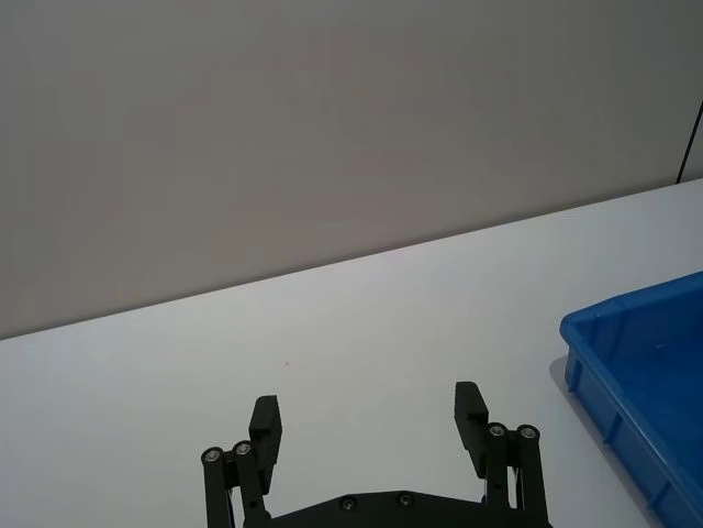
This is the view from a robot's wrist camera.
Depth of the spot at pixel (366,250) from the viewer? 53.7 centimetres
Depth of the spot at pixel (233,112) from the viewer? 41.0 centimetres
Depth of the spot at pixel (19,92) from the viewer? 37.2 centimetres
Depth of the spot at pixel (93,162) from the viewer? 41.9 centimetres
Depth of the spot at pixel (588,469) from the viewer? 31.5 centimetres
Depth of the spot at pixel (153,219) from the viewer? 46.8 centimetres
